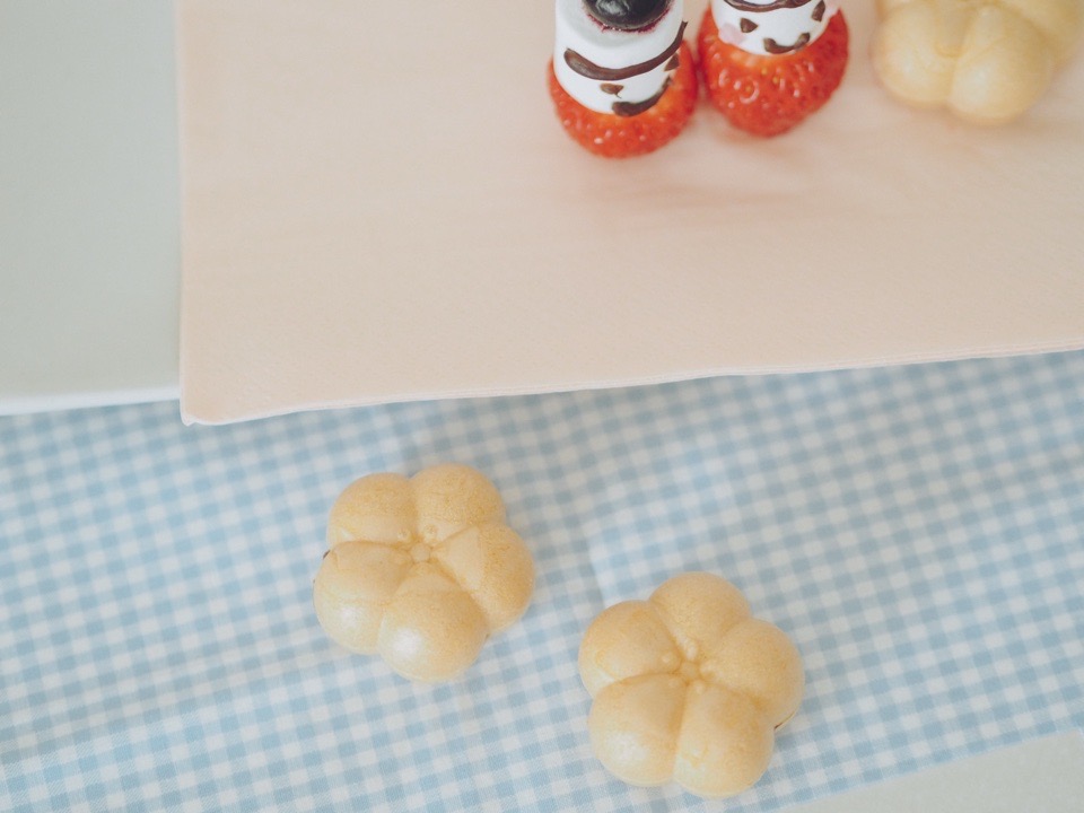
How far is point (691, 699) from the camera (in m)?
0.589
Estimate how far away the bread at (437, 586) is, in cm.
61.3
